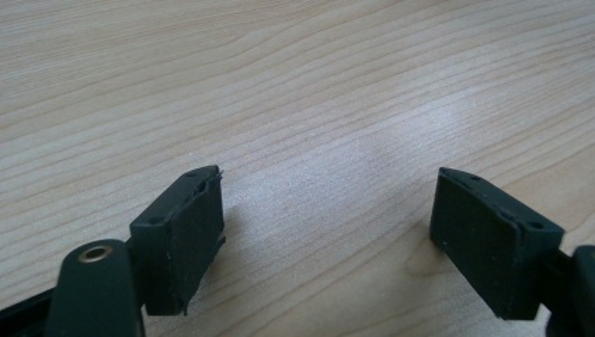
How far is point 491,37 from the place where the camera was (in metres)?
0.152

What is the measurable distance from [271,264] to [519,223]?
68mm

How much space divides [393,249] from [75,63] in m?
0.162

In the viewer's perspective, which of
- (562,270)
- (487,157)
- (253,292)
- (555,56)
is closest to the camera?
(562,270)

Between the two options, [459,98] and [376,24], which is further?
[376,24]

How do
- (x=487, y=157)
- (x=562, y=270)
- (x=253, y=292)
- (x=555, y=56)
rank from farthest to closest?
(x=555, y=56) → (x=487, y=157) → (x=253, y=292) → (x=562, y=270)

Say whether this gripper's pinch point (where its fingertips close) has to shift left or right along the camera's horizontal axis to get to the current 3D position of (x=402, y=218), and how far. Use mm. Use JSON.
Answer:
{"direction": "right", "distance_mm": 27}

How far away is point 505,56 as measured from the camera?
0.145 m

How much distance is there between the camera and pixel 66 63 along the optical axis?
0.467 ft

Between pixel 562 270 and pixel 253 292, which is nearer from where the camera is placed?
pixel 562 270

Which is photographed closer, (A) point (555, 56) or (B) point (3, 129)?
(B) point (3, 129)

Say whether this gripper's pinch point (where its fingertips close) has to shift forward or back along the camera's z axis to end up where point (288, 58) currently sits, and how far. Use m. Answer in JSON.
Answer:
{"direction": "forward", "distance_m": 0.030}

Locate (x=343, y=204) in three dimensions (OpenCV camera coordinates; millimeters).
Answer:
(16, 13, 109)

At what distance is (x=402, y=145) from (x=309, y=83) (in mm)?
49

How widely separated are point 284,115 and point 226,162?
0.102ft

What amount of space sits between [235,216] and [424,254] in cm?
6.5

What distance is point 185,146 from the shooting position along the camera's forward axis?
0.393ft

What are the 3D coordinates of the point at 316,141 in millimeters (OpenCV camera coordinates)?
(7, -11, 122)

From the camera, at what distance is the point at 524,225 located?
61mm

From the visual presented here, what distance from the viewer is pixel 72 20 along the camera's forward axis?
0.519ft

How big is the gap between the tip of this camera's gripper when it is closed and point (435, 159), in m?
0.045

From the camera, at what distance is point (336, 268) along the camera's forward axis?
98 mm

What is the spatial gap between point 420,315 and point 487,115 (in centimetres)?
8.7

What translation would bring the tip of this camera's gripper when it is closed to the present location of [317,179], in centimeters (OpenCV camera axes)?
(-0.2, -0.4, 0.0)

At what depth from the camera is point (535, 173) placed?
11.5 centimetres

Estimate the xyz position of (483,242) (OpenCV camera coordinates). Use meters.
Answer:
(0.043, 0.017, 0.071)

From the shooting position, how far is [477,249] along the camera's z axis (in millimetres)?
72
